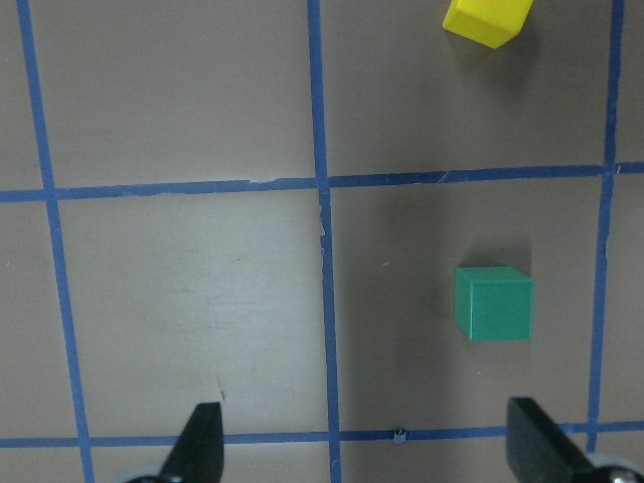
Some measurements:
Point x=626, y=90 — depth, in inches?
15.1 inches or so.
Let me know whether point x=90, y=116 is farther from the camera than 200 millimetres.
Yes.
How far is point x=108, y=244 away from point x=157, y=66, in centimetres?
Looks like 15.9 centimetres.
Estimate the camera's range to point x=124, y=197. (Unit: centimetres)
Estimated at 40.8 centimetres.
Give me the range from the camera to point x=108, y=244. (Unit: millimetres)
Looks like 416 millimetres.
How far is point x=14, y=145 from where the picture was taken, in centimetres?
Maybe 40.2 centimetres.
